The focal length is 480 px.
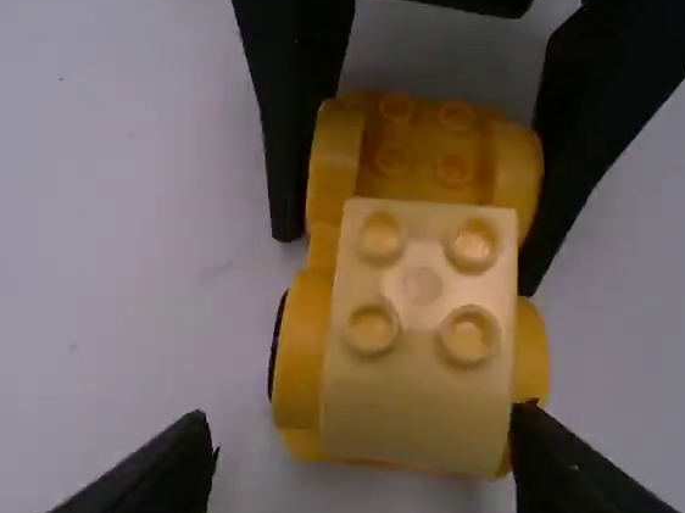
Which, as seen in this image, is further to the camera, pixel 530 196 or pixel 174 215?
pixel 174 215

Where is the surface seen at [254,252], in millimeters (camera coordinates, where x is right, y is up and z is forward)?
(-25, 1, 138)

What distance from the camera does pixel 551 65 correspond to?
0.395ft

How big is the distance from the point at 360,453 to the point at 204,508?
0.104 feet

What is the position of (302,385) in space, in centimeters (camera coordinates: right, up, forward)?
(-0.7, -2.4, 9.0)

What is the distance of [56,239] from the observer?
0.456ft

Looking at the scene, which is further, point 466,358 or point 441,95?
point 441,95

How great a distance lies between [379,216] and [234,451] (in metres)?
0.07

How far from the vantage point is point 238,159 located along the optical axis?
15.0 centimetres

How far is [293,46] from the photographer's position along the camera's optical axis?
0.320 feet

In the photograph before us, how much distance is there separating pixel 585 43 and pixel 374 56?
8.3 cm

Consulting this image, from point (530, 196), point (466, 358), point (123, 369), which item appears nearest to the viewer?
point (466, 358)

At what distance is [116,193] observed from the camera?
14.5 centimetres

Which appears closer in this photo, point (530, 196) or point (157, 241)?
point (530, 196)

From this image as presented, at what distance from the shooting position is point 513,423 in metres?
0.09

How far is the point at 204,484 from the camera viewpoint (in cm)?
9.0

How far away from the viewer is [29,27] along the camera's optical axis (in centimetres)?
16.9

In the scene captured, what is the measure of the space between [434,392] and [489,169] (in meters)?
0.05

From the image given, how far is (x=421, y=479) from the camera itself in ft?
0.38

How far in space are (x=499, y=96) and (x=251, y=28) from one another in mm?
95

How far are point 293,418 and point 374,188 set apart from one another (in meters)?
0.05

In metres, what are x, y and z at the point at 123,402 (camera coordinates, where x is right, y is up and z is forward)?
(-0.056, -0.037, 0.122)

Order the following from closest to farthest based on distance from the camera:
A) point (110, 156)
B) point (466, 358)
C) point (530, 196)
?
point (466, 358), point (530, 196), point (110, 156)
